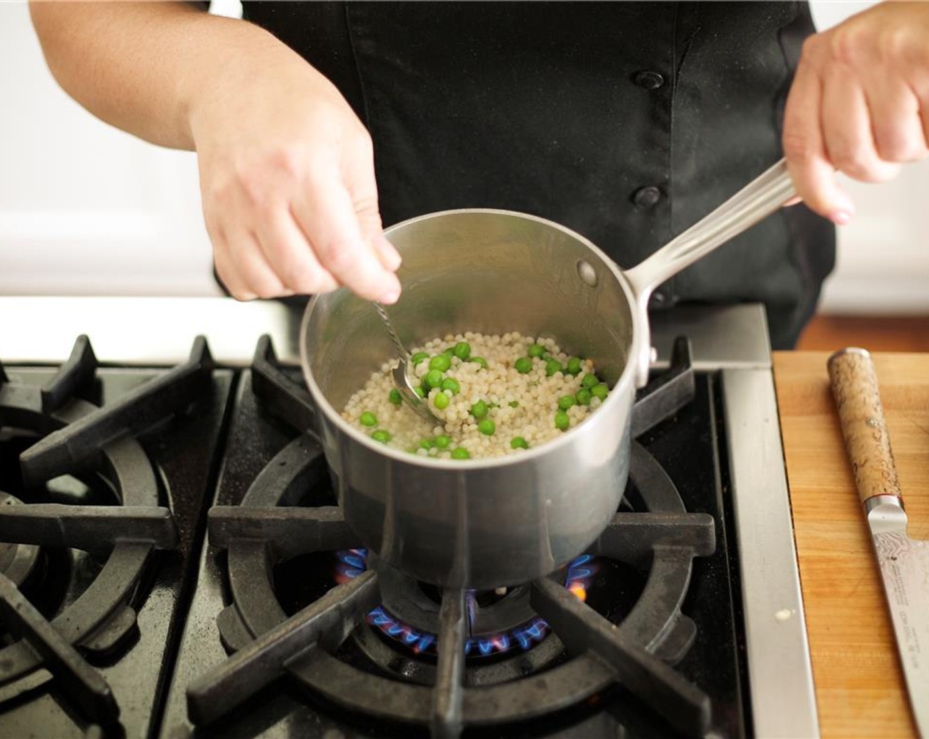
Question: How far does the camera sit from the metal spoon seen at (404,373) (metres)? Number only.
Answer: 0.870

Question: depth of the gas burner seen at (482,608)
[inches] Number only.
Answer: 31.8

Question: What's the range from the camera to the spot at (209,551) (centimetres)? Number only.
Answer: 83.0

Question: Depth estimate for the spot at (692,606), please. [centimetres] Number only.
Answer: 79.3

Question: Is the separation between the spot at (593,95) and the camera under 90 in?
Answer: Yep

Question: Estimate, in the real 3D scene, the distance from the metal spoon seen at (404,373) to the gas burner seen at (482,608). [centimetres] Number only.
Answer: 14.0

